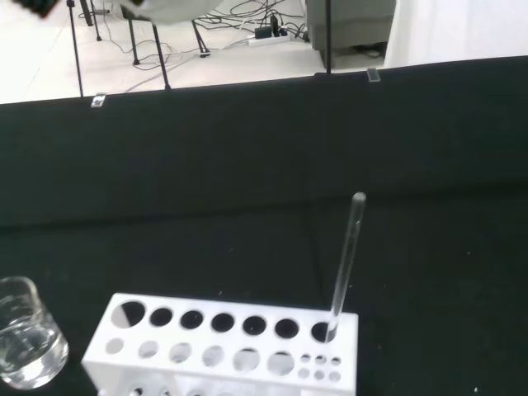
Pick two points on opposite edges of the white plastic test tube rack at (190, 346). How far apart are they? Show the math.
Actual size ≈ 22.8 cm
Edge pixels: (89, 344), (356, 344)
Size in pixels = 356 - 89 = 267 px
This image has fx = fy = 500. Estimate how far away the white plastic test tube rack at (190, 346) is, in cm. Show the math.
Depth = focal length · actual size / size in pixels = 500 · 22.8 / 267 = 42.7 cm
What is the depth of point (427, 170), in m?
0.713
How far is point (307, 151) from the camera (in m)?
0.764
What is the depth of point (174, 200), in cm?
70.2
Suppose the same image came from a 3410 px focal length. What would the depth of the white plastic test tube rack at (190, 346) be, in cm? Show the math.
Depth = focal length · actual size / size in pixels = 3410 · 22.8 / 267 = 291.2 cm
